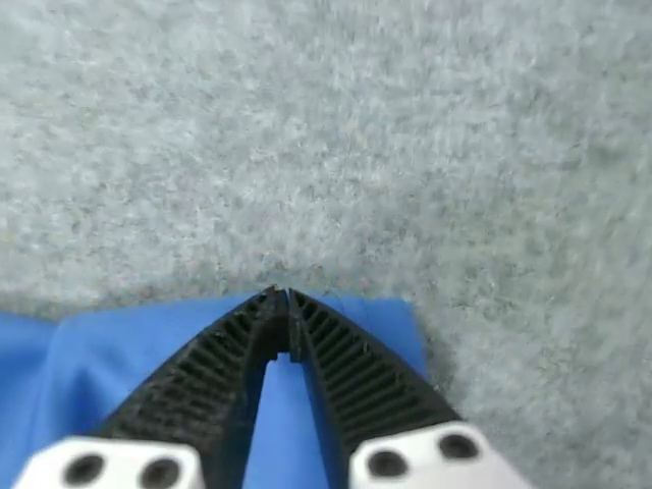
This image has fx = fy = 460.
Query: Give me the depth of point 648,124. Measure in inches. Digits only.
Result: 6.2
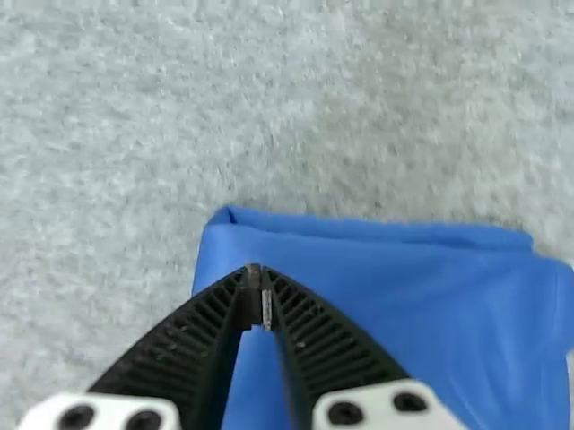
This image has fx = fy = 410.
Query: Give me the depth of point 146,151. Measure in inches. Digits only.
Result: 6.5
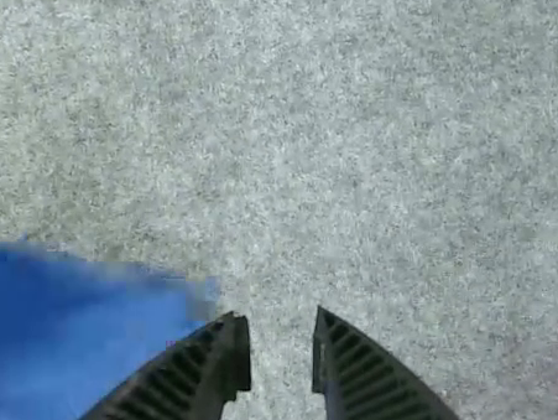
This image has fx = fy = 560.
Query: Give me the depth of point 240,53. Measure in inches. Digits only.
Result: 10.7
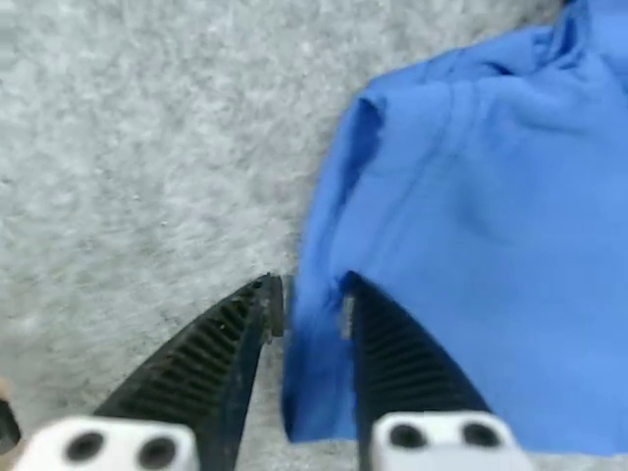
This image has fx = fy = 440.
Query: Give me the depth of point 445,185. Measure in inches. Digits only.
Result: 4.4
